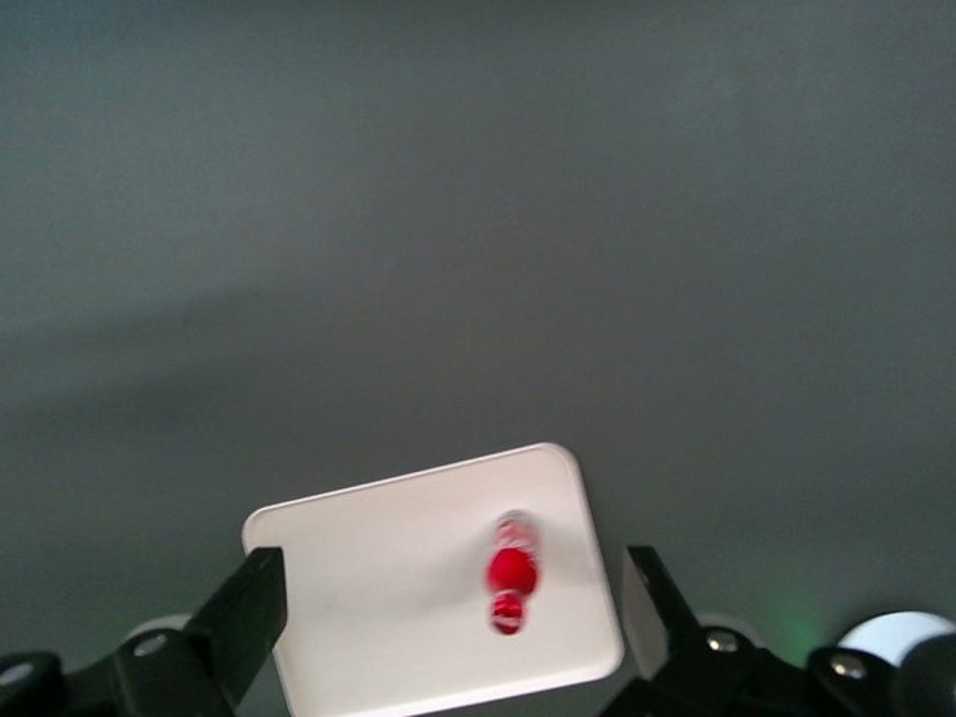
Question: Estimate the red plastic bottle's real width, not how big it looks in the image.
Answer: 4.7 cm

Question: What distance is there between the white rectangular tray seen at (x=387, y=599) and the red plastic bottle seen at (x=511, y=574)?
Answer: 20.5 cm

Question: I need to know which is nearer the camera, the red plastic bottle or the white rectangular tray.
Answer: the red plastic bottle

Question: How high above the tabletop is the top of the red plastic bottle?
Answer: 13.8 cm

